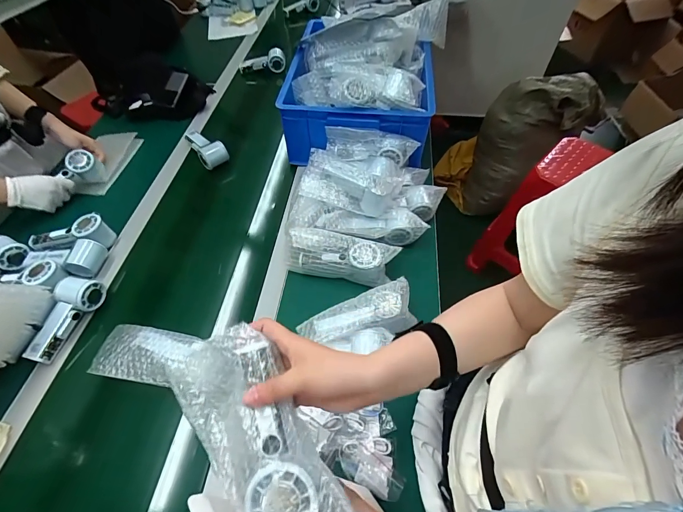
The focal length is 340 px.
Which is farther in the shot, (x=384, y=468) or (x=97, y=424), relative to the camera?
(x=97, y=424)

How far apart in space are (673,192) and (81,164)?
3.285ft

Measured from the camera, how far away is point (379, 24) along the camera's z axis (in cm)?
74.8

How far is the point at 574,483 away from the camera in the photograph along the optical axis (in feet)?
0.666

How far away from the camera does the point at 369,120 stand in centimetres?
73.2

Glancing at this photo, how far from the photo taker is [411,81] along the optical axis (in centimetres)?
69.9

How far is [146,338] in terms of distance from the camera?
56.2cm

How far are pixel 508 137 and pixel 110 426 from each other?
164.6 centimetres

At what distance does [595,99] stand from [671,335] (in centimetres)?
160.2

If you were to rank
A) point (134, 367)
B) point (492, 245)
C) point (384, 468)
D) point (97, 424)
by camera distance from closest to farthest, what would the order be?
point (384, 468)
point (134, 367)
point (97, 424)
point (492, 245)

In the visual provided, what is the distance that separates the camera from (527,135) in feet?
4.717

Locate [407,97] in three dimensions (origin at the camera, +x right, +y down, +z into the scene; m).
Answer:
(0.136, -0.326, 0.705)

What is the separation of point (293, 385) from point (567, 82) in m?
1.642

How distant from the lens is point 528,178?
1169 millimetres

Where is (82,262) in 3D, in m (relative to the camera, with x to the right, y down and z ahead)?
(-0.493, 0.012, 0.652)

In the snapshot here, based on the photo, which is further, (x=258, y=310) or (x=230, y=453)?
(x=258, y=310)

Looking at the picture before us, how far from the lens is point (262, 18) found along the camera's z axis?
1385mm

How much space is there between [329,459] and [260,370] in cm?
27.0

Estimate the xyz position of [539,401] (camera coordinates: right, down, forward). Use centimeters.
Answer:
(13.9, 10.2, 24.0)

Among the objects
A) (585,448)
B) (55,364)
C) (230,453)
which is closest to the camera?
(585,448)

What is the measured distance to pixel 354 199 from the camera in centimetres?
69.2

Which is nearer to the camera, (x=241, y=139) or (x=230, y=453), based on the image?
(x=230, y=453)

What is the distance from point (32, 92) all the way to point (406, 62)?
184.9 centimetres
